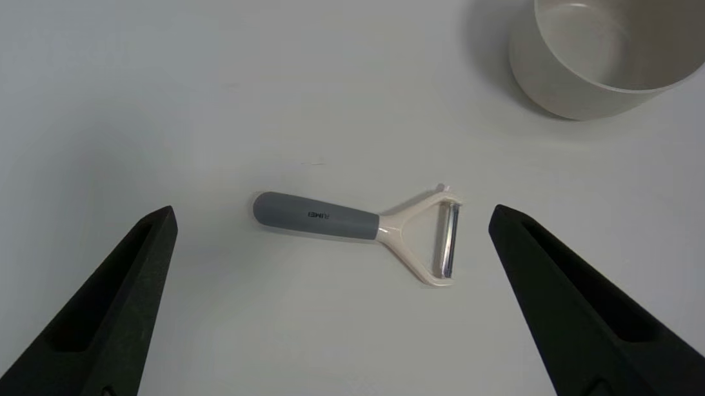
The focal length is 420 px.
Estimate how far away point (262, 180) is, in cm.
30.5
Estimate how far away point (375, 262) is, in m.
0.293
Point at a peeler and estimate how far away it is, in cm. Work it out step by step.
Pixel: (288, 211)
Edges: (256, 218), (455, 238)
Apparent size = √((455 - 256)² + (238 - 218)²) = 200 px
Real size ≈ 14.0 cm
Depth = focal length × real size / apparent size = 420 × 14.0 / 200 = 29.4 cm
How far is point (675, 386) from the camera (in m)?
0.065
